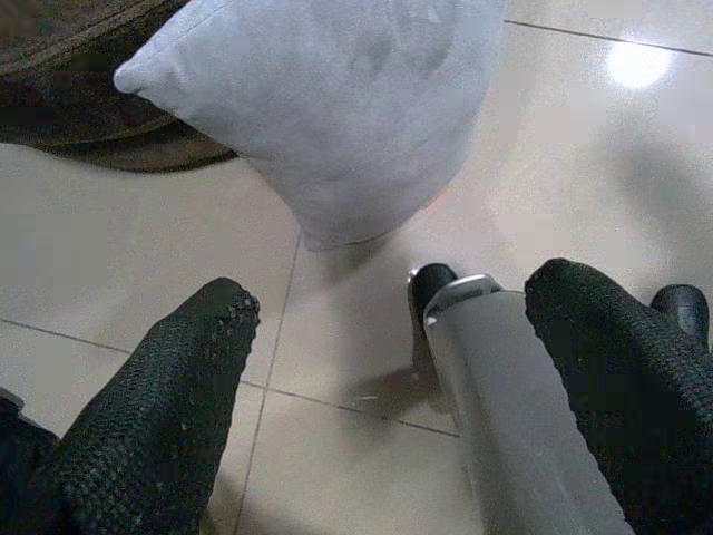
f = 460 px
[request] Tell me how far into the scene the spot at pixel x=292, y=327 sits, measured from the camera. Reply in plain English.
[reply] Depth: 63.7 cm.
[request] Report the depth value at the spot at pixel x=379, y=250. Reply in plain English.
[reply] About 62.1 cm from the camera.
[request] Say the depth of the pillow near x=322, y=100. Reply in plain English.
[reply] Somewhere near 29.4 cm.
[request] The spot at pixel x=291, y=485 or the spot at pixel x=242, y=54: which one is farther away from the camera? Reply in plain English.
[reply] It's the spot at pixel x=291, y=485.
